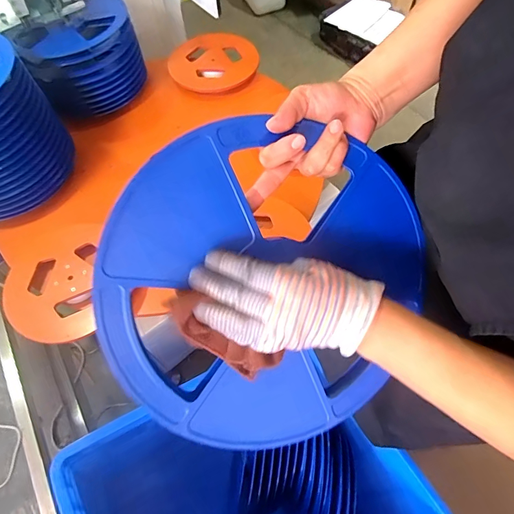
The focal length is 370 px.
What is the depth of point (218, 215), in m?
0.346
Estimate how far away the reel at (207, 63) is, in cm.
113.8
